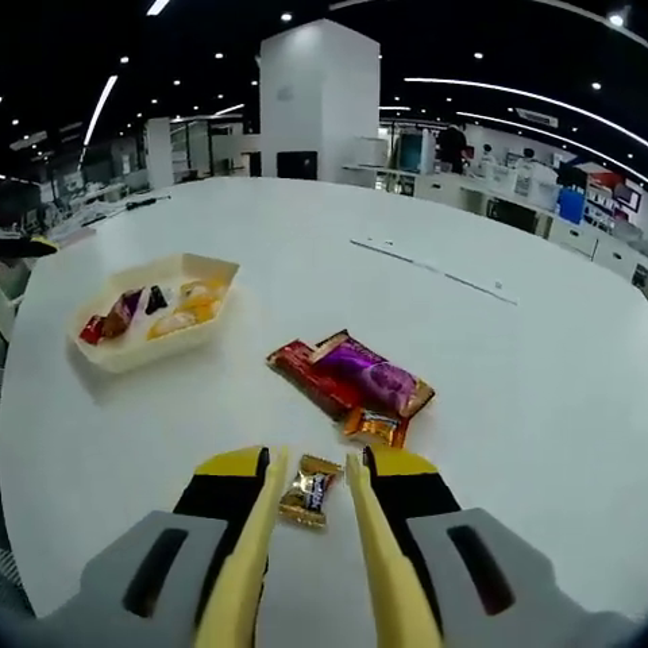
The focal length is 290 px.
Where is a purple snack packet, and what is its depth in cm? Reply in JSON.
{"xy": [342, 357], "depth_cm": 20.0}
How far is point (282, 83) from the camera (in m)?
2.349
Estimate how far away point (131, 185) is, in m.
4.598
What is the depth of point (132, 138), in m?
4.383
